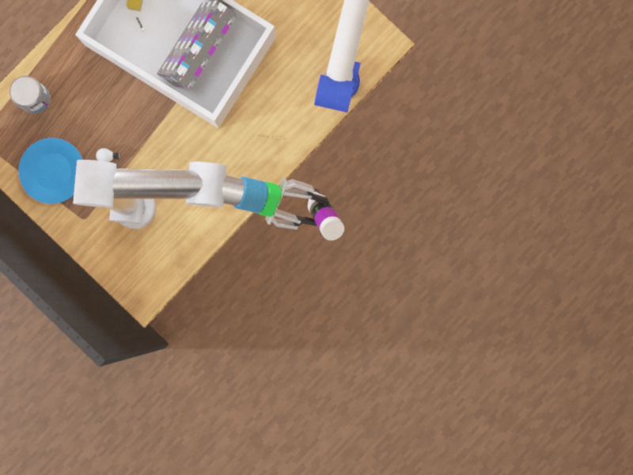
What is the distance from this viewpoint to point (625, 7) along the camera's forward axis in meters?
3.90

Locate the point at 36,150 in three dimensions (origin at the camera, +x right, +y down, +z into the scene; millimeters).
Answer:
(-670, -209, 2939)

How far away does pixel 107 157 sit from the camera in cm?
291.7

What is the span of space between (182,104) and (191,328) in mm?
1115

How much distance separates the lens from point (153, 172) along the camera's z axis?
7.806 feet

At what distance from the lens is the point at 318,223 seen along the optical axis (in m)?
2.53

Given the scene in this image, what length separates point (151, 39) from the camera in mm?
2963

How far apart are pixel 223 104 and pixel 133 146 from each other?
269 millimetres

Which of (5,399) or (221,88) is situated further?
(5,399)

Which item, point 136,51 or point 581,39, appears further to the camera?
point 581,39

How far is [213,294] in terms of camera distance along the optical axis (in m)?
3.85

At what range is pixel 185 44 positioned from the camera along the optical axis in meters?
2.83

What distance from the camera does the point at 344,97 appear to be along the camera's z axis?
245.9 centimetres

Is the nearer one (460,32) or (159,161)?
(159,161)

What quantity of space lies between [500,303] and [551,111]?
628 mm

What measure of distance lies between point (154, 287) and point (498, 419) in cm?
138.0

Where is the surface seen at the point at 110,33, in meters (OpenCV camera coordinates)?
(-0.497, -0.491, 2.964)
